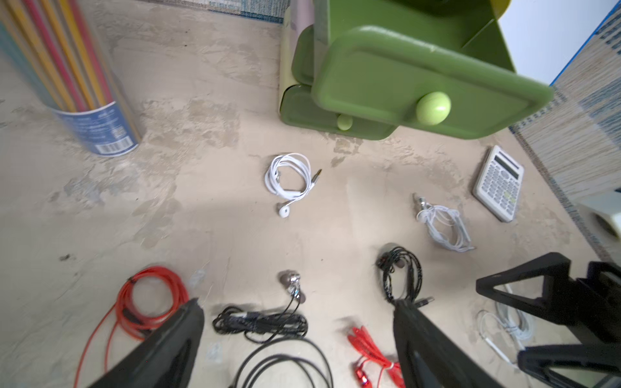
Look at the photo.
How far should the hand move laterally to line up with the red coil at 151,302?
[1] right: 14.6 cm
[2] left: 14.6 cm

2

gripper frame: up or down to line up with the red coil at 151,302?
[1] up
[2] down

2

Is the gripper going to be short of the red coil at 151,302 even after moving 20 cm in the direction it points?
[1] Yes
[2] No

2

